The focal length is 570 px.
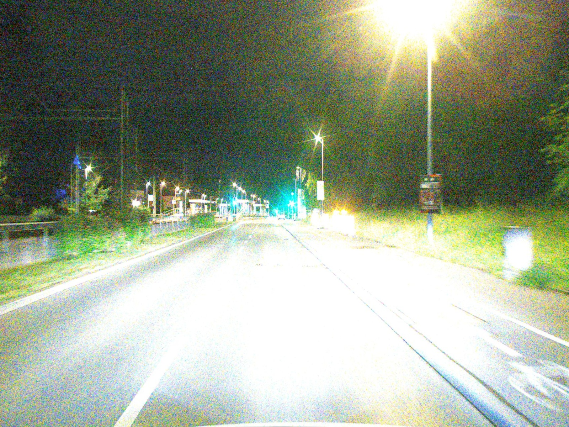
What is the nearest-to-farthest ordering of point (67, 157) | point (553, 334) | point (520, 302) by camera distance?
1. point (553, 334)
2. point (520, 302)
3. point (67, 157)

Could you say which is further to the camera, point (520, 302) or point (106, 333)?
point (520, 302)

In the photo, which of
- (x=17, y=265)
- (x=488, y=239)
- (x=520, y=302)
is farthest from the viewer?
(x=488, y=239)

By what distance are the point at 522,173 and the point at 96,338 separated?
92.7 feet

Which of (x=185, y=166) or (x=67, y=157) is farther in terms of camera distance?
(x=67, y=157)

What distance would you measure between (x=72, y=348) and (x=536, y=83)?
95.6 ft

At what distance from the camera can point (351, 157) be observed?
71.3m

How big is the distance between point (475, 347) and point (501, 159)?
2664cm

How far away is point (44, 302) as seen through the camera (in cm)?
932

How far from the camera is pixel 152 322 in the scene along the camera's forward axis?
309 inches

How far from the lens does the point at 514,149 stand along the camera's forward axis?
3063 centimetres

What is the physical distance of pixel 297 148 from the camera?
68495mm

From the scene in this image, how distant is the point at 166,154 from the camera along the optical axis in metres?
42.8

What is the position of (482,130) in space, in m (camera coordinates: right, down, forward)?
(11.58, -4.60, 33.67)

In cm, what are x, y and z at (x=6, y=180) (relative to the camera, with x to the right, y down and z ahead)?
(-2168, -249, 4461)

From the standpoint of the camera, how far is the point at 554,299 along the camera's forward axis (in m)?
9.27

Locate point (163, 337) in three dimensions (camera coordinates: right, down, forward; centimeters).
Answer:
(-148, 143, 699)

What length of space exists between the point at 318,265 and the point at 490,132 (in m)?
21.9

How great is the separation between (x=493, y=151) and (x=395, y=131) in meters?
16.9

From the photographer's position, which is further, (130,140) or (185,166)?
(185,166)

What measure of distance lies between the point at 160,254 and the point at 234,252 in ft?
9.12

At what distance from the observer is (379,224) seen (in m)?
29.7

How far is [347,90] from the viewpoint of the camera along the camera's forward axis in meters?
69.7
